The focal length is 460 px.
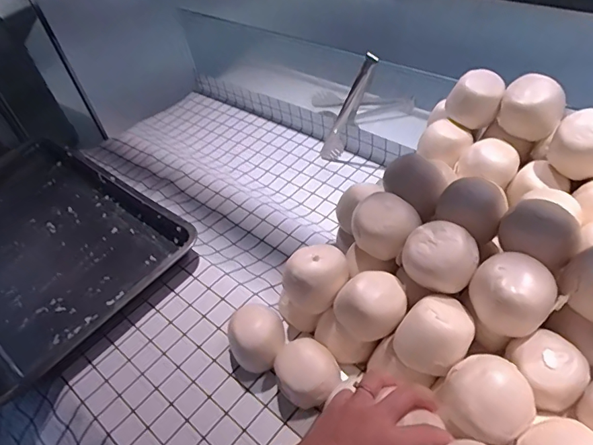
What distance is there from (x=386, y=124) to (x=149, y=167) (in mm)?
606

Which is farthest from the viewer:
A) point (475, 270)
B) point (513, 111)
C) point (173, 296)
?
point (173, 296)

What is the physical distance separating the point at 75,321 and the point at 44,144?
0.520 m

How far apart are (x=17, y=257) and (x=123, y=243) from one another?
0.819 feet

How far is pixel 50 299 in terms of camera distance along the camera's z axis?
83.2 cm

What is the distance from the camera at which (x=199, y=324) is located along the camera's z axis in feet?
2.424

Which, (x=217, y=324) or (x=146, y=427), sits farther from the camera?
(x=217, y=324)

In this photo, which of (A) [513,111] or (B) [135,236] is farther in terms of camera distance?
(B) [135,236]

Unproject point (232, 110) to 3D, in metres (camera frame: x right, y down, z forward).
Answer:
(-0.179, -0.315, 1.281)

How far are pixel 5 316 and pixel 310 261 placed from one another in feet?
1.922

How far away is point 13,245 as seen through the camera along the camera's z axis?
3.157 feet

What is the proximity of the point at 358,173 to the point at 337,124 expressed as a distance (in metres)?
0.124

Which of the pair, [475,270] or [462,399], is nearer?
[462,399]

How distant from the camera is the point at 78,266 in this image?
88.4 centimetres

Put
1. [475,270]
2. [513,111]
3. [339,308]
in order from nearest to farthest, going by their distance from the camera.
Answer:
[475,270], [339,308], [513,111]

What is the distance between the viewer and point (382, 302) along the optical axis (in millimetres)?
570

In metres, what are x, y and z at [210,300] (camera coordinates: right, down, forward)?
(-0.145, 0.132, 0.767)

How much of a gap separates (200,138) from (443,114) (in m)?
0.676

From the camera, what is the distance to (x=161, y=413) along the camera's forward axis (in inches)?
25.40

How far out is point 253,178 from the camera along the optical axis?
1100 mm

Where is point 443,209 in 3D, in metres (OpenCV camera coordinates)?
(0.199, -0.018, 0.618)

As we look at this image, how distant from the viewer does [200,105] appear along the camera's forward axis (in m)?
1.319

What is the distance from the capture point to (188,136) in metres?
1.248
